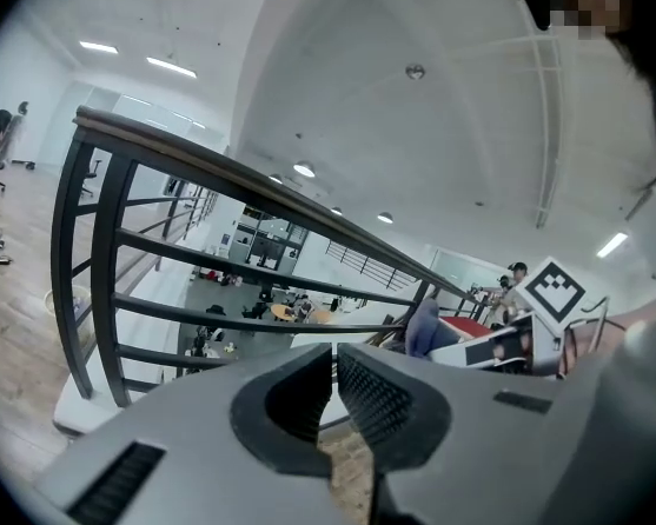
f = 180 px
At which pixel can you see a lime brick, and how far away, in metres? Not in frame
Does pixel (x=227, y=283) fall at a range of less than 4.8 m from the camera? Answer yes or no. No
